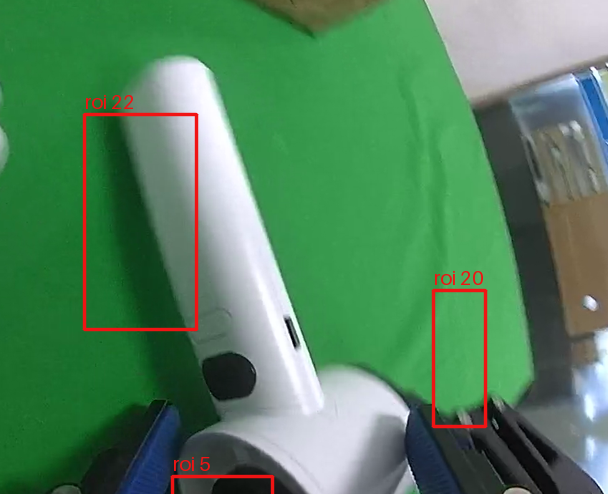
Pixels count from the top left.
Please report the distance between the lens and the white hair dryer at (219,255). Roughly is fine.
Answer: Around 5in.
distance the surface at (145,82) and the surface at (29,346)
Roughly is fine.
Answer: Around 3in.
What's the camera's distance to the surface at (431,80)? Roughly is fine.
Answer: Around 18in.
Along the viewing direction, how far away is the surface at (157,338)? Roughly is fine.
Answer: Around 5in.
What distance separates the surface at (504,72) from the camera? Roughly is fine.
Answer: Around 79in.
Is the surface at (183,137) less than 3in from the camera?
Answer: No.
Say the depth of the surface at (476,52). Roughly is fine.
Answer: Around 71in.
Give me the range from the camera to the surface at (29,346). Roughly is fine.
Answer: Around 4in.
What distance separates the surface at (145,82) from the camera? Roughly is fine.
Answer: Around 5in.
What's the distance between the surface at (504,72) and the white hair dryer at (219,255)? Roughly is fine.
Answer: Around 92in.
